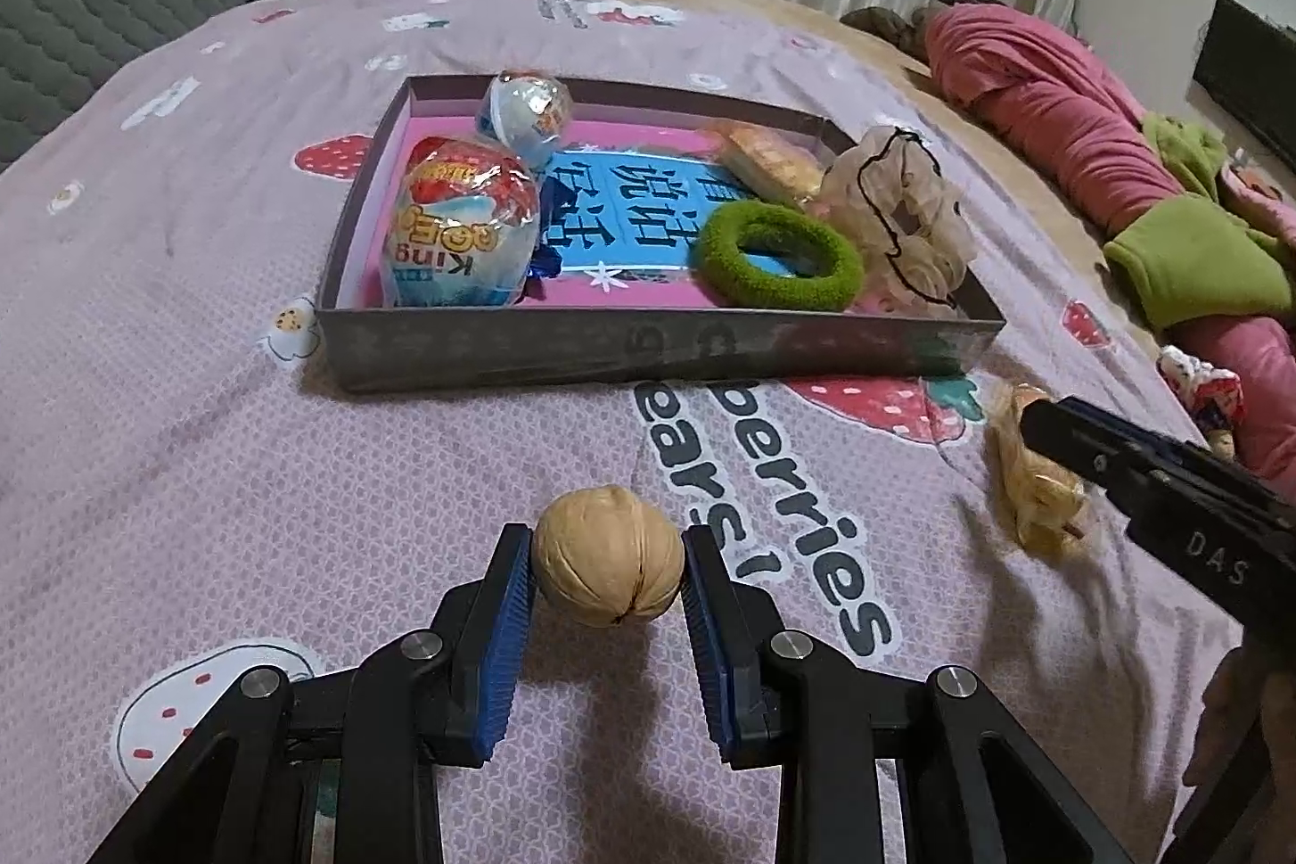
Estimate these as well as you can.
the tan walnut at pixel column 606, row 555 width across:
31 mm
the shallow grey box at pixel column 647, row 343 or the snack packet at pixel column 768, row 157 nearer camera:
The shallow grey box
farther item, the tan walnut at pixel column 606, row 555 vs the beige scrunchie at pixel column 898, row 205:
The beige scrunchie
